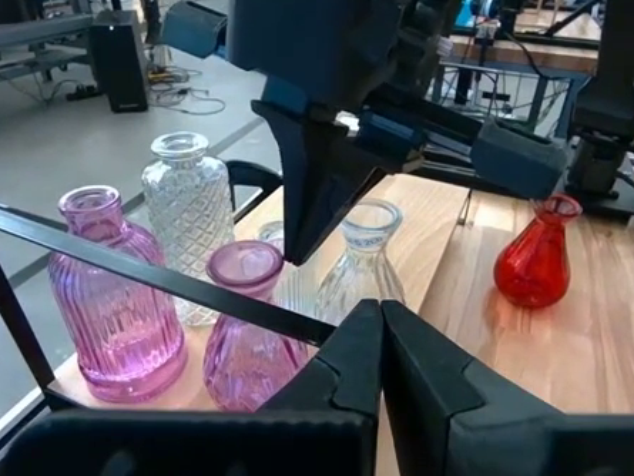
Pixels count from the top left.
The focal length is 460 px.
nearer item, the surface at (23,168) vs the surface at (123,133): The surface at (23,168)
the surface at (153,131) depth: 2.98 m
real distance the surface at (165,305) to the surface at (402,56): 0.20 m
